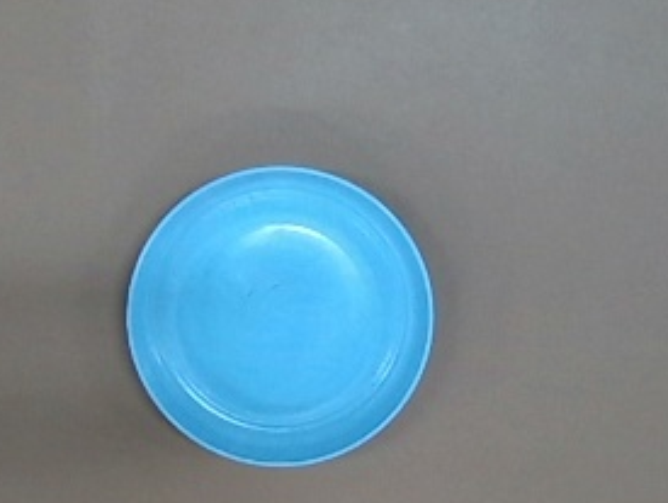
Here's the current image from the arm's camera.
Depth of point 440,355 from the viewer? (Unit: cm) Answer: 64.1 centimetres
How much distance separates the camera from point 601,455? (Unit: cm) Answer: 65.8 centimetres
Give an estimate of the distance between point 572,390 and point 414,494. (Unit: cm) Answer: 12.9 centimetres
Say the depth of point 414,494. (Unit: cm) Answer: 65.2 centimetres
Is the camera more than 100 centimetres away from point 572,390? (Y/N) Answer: N
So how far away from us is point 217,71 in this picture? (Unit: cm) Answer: 60.7 centimetres
